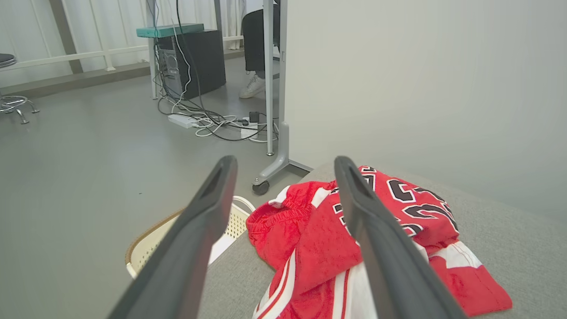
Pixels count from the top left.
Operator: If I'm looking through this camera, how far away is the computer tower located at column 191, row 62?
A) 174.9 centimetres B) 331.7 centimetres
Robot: A) 174.9 centimetres
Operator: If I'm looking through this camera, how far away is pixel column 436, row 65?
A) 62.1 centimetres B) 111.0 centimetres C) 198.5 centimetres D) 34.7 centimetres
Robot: A) 62.1 centimetres
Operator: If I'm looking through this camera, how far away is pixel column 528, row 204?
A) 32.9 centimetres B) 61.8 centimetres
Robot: B) 61.8 centimetres
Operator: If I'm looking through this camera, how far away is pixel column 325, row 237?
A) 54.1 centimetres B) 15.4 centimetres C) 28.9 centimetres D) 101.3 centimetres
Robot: C) 28.9 centimetres
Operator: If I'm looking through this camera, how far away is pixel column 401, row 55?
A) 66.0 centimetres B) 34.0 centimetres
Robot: A) 66.0 centimetres
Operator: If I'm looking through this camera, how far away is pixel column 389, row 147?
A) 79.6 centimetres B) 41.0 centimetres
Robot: A) 79.6 centimetres
